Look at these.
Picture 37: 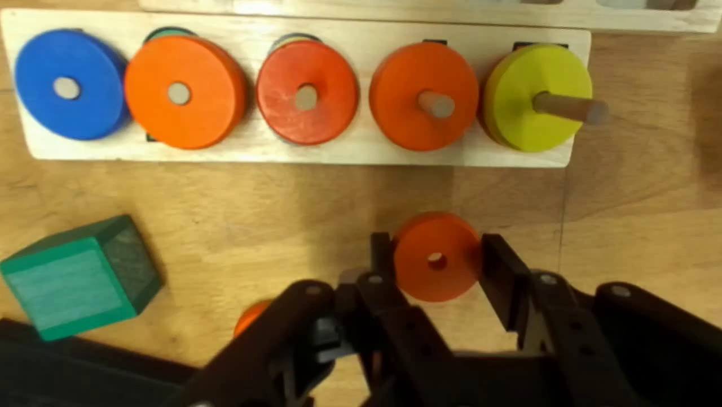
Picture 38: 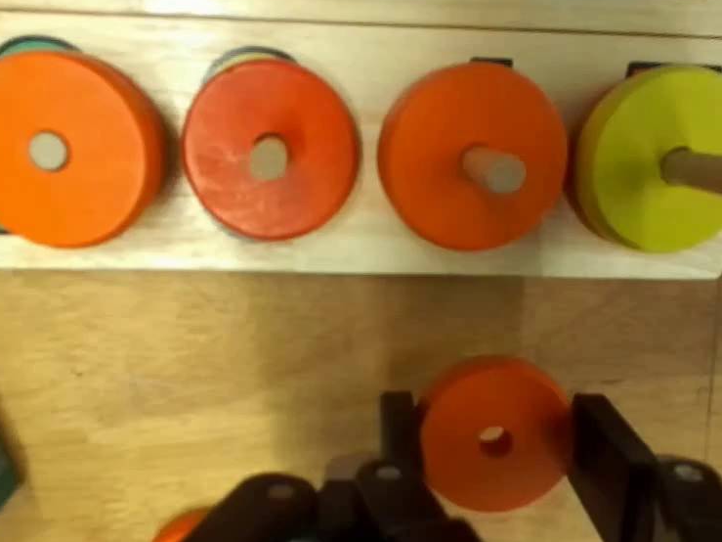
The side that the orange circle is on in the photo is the left.
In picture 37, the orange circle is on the left.
